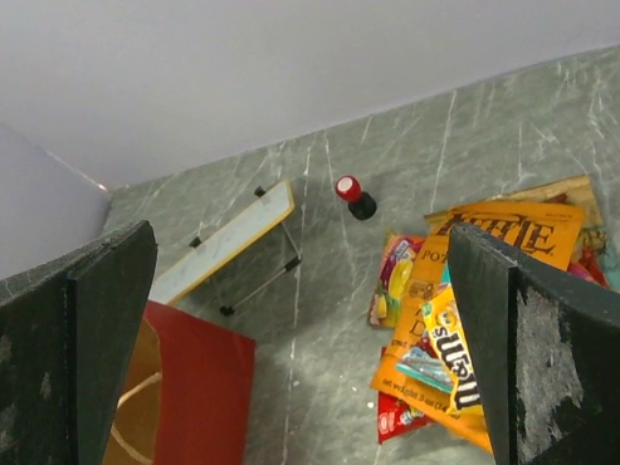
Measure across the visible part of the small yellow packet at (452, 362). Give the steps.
True size ≈ 10.8 cm
Opposite edges: (436, 296), (466, 414)
Size in pixels = √((466 − 436)² + (414 − 296)²) = 122 px
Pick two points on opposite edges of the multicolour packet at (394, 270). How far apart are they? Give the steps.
True size ≈ 12.4 cm
Opposite edges: (376, 326), (406, 235)
Size in pixels = √((406 − 376)² + (326 − 235)²) = 96 px
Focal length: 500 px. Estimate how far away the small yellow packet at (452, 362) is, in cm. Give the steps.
Distance = focal length × true size ÷ size in pixels = 500 × 10.8 ÷ 122 = 44.3 cm
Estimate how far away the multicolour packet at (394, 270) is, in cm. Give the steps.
Distance = focal length × true size ÷ size in pixels = 500 × 12.4 ÷ 96 = 64.6 cm
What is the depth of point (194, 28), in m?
0.756
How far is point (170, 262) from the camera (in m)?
0.909
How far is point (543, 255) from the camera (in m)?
0.538
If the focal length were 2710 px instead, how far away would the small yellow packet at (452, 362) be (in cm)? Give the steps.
Distance = focal length × true size ÷ size in pixels = 2710 × 10.8 ÷ 122 = 239.9 cm
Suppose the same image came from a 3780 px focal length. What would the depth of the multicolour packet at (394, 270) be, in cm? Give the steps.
Distance = focal length × true size ÷ size in pixels = 3780 × 12.4 ÷ 96 = 488.2 cm
